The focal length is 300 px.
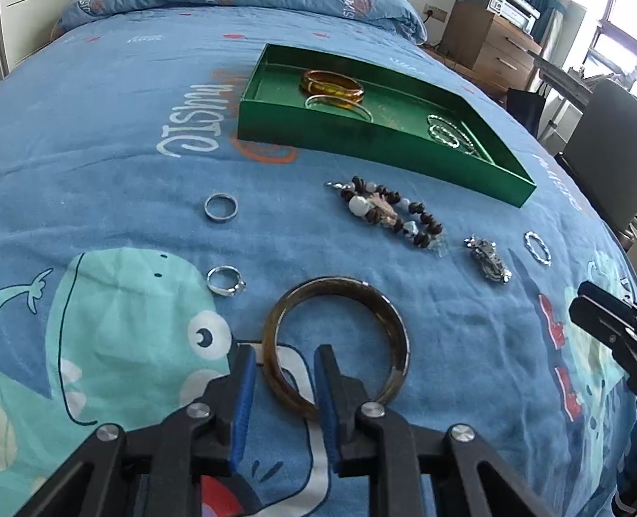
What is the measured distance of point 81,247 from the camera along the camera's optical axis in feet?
0.449

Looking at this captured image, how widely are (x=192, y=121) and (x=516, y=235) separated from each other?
0.309 metres

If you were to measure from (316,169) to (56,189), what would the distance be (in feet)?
0.648

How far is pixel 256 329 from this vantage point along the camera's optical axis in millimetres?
142

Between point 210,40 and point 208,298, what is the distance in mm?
512

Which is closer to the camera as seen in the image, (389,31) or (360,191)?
(360,191)

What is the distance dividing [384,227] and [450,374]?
0.103 meters

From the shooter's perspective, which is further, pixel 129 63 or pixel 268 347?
pixel 129 63

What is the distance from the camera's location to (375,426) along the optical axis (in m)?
0.071

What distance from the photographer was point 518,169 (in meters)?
0.281

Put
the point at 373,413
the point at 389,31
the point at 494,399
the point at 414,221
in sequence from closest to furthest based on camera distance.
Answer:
the point at 373,413 → the point at 494,399 → the point at 414,221 → the point at 389,31

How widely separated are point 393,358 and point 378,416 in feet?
0.258

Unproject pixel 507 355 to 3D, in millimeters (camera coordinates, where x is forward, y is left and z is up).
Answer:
(166, -128, -61)

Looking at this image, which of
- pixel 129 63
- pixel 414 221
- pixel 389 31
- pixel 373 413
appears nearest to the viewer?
pixel 373 413

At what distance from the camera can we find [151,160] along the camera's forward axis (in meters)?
0.187

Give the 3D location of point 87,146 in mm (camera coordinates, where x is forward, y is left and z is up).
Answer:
(185, 188, 98)

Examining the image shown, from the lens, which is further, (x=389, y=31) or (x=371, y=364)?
(x=389, y=31)

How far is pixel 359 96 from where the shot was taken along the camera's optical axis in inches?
12.35

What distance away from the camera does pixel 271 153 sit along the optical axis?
0.217m

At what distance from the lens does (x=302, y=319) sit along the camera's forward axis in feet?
0.498

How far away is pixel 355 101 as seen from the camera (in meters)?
0.313

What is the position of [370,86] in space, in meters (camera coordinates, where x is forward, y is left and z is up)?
(0.369, -0.078, 0.238)

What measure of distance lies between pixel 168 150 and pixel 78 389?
0.173 metres
